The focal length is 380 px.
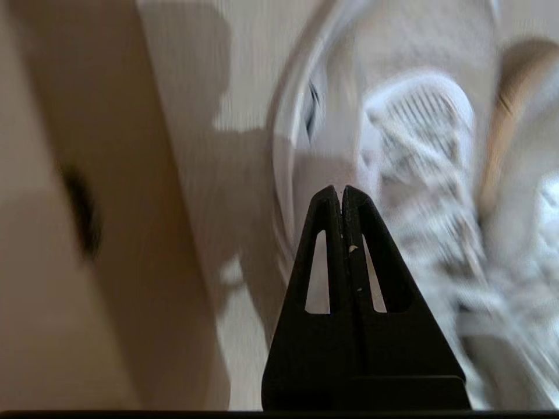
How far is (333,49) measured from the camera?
16.6 centimetres

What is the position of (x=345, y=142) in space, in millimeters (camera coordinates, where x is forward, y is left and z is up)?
(165, -29, 30)

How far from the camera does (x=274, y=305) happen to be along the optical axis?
23.9 cm

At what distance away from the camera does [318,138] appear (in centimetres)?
16.9

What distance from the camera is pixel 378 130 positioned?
0.16 meters

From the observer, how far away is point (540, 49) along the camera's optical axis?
0.20m

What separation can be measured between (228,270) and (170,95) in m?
0.10

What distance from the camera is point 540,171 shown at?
0.639ft

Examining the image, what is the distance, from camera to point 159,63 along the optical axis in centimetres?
20.1

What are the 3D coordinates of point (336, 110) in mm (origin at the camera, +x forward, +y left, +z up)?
(166, -26, 44)

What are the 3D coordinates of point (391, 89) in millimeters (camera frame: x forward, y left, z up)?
(160, -49, 53)

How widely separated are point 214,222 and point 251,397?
0.13 metres

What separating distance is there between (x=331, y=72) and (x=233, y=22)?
0.219 feet

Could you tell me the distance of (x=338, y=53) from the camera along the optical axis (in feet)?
0.54

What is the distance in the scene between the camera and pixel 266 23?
0.645 feet

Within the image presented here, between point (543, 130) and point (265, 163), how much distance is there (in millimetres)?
152
